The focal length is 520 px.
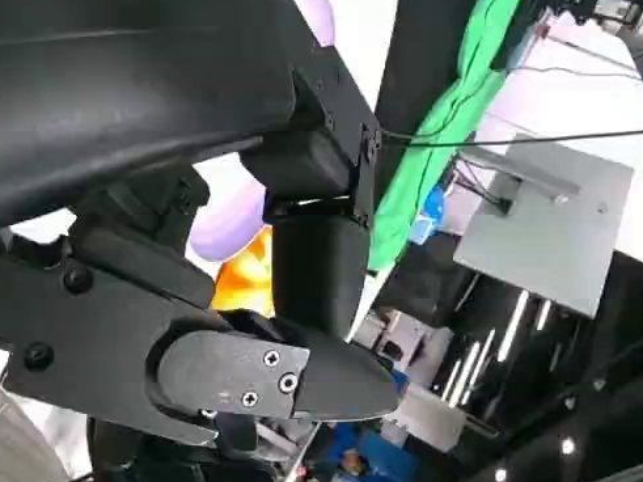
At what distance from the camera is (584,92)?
1676mm

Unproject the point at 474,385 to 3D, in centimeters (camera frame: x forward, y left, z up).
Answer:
(490.1, -145.1, -138.2)

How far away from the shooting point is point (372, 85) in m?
0.655

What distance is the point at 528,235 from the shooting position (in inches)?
48.84

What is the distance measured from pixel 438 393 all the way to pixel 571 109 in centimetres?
379.8

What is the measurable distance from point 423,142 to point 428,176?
0.132 m

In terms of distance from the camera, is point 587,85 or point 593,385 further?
point 593,385

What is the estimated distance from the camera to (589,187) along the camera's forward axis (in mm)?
1320

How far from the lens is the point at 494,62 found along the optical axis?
917 mm

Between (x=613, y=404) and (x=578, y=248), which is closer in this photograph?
(x=578, y=248)

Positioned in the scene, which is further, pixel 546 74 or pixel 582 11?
pixel 546 74

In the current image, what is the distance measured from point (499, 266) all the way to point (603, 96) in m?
0.839

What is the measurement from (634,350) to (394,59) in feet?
10.421

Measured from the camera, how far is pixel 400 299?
86.96 inches

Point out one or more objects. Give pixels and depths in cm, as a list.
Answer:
- purple plate (227, 223): 40.1 cm

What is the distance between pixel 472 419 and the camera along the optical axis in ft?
15.301

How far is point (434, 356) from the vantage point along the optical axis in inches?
201.23

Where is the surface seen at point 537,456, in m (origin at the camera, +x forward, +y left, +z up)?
(3.529, -1.484, -1.489)
